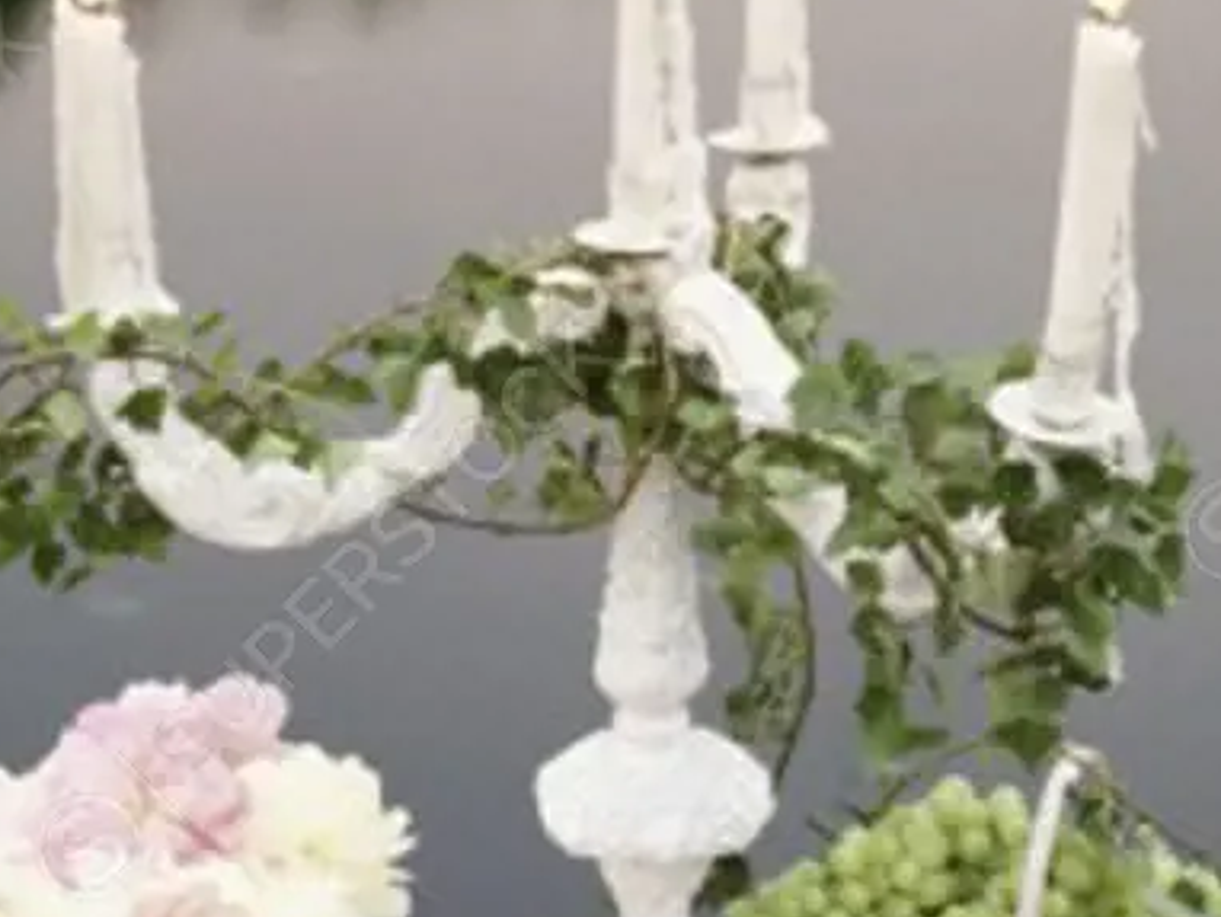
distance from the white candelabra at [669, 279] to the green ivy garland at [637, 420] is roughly 6.9 centimeters
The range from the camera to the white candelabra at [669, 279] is 241.3 centimeters.
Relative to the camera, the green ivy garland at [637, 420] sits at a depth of 245.0 centimeters.
